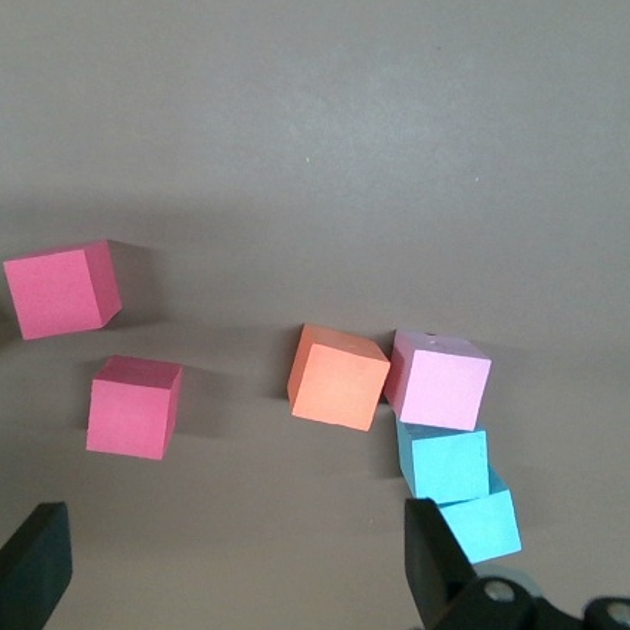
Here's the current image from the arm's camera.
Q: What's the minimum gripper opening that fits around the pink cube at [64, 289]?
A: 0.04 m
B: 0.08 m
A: B
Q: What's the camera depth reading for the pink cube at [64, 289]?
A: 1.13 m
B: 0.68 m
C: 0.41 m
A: C
